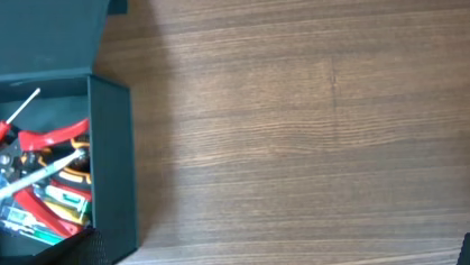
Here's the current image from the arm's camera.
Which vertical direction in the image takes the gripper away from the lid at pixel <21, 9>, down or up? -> Down.
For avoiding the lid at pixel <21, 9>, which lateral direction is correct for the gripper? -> Right.
